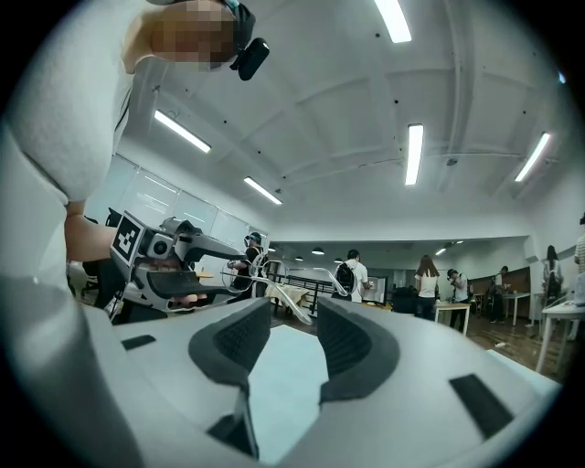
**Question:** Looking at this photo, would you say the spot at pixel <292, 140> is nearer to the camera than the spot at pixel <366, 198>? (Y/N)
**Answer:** Y.

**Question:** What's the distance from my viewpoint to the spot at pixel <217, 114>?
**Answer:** 2.23 metres from the camera.

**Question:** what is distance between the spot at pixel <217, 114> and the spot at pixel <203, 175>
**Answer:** My estimate is 1.82 metres.

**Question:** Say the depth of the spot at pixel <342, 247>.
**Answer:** Depth: 5.64 metres.

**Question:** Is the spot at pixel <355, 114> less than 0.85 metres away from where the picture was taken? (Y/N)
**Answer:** N.

